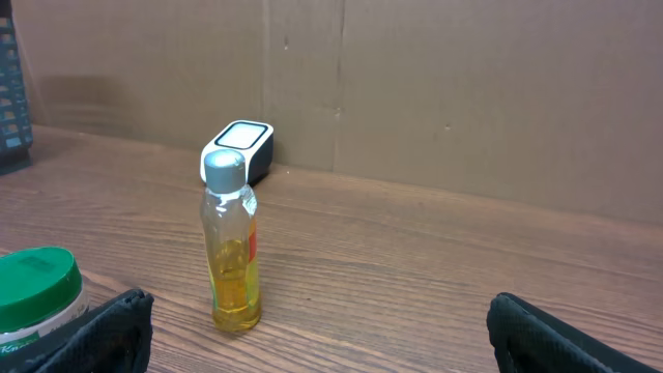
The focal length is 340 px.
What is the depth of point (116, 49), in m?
0.70
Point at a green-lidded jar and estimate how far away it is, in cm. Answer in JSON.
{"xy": [45, 300], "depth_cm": 22.8}
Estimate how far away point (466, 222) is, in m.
0.51
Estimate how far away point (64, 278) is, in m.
0.24
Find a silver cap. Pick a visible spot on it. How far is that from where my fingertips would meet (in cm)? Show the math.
Where the fingertips would meet: at (327, 308), depth ≈ 9.5 cm
Silver cap: at (224, 161), depth ≈ 25.4 cm
Forward = object depth - fingertip depth = 25.4 - 9.5 = 15.9 cm
Right of the fingertips ≈ -7.9 cm
Down from the fingertips ≈ -5.3 cm
Distance = sqrt(forward^2 + right^2 + down^2) = sqrt(15.9^2 + (-7.9)^2 + (-5.3)^2) = 18.5 cm
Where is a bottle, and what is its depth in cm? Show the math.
Location: (229, 206)
Edges: (205, 241), (255, 239)
Apparent size = sqrt((255 - 205)^2 + (241 - 239)^2) = 50 px
Actual size ≈ 4.0 cm
Depth = focal length * actual size / apparent size = 340 * 4.0 / 50 = 27.2 cm
